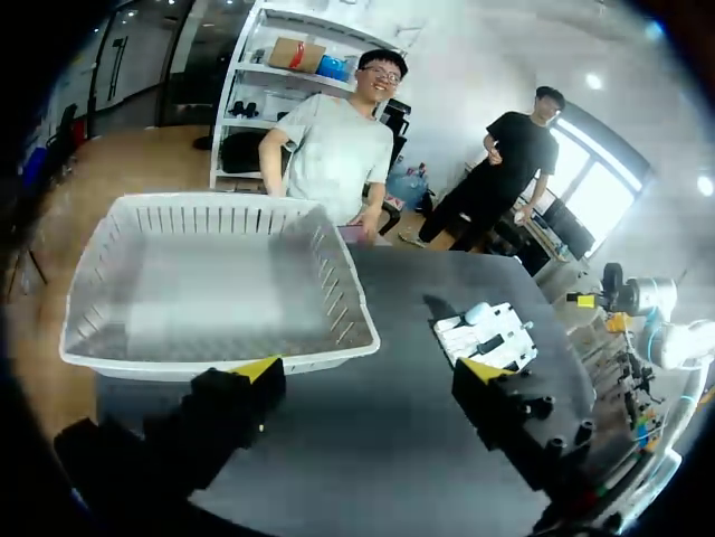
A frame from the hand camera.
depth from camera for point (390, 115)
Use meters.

1.771 meters

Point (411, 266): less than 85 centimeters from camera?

yes

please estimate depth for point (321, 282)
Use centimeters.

32.4 centimeters

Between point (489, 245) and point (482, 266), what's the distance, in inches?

68.0 inches

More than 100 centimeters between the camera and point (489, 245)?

yes

